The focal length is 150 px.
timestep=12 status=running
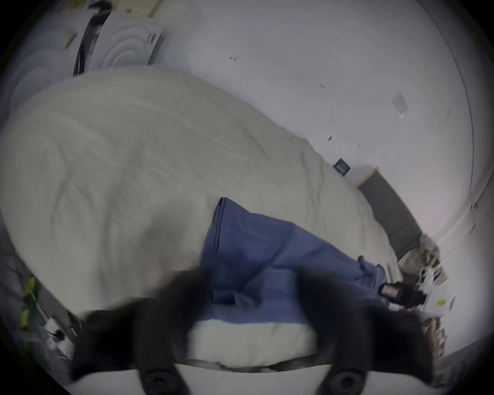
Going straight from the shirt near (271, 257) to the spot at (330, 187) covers 595 mm.
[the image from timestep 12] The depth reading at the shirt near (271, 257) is 202 mm.
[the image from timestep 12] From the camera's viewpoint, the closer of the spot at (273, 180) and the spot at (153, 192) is the spot at (153, 192).
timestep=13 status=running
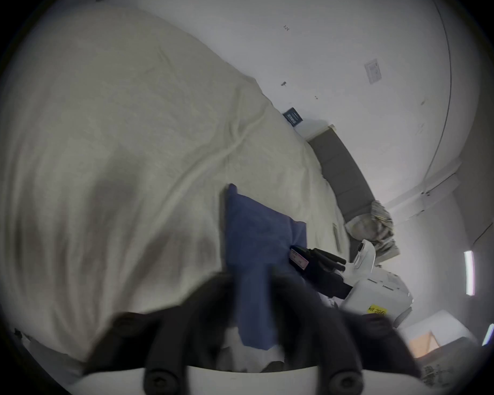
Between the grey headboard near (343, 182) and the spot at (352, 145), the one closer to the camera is the grey headboard near (343, 182).
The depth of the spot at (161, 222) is 127 mm.
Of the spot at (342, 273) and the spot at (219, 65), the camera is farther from the spot at (219, 65).
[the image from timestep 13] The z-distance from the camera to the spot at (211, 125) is 247 mm.
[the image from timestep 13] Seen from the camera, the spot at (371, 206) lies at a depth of 749 mm.
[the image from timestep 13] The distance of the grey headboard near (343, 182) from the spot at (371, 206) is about 267 mm.
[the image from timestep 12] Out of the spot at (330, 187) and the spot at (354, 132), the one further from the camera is the spot at (354, 132).
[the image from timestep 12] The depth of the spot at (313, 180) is 555 mm.
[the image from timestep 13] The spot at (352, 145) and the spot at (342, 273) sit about 1758 mm from each other.
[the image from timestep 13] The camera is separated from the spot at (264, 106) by 662 mm.
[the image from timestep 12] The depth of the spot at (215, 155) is 307 mm.
